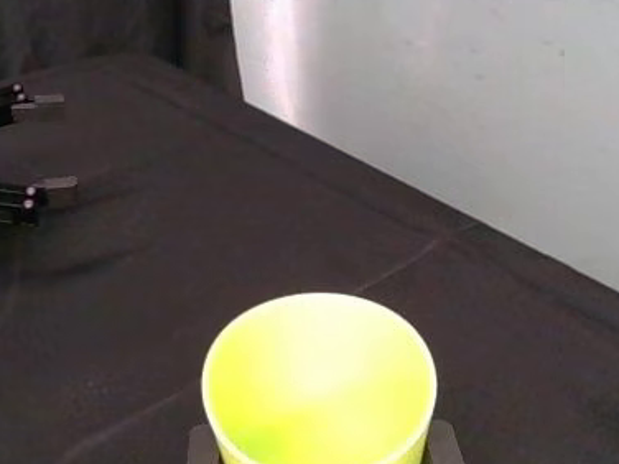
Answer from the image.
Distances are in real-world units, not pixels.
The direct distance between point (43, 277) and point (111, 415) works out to 0.149m.
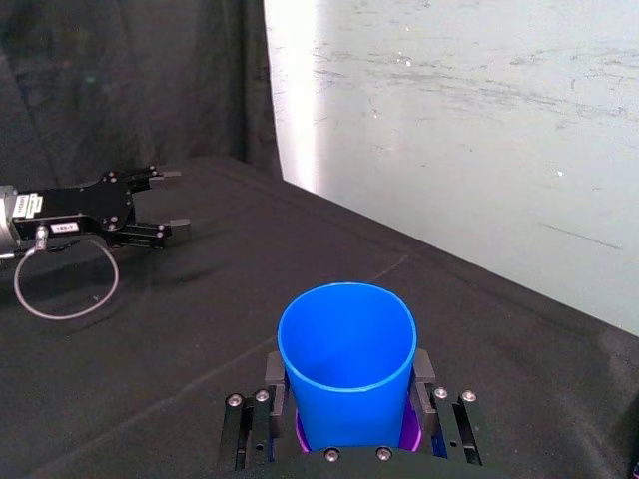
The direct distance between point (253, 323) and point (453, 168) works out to 0.526m.
